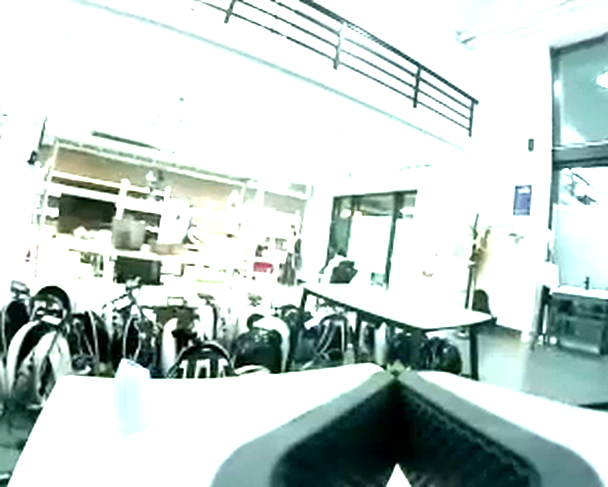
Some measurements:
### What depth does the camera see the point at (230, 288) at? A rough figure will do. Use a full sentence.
The point at (230, 288) sits 3.4 m from the camera.

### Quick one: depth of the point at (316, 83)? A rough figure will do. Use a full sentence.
Measured from the camera, the point at (316, 83) is 3.0 m away.

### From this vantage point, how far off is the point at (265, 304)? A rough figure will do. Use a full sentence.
The z-distance from the camera to the point at (265, 304) is 3.0 m.

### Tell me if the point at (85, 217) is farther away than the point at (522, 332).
yes

